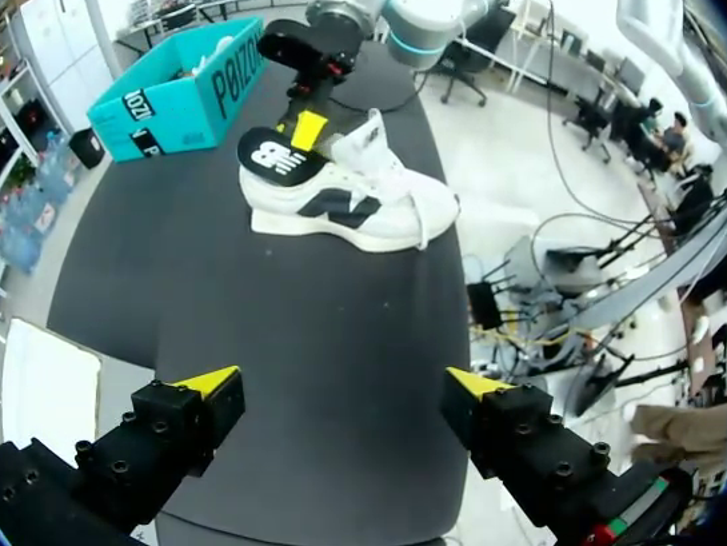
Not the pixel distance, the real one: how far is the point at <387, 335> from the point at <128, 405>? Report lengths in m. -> 0.356m
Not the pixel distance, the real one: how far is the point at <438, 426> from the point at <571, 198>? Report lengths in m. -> 2.136m
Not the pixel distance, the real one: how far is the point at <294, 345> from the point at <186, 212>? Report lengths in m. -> 0.269m
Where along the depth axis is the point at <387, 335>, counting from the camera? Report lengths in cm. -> 32.9cm
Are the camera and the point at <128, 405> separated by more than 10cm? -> yes
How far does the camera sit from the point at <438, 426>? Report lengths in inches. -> 11.4in
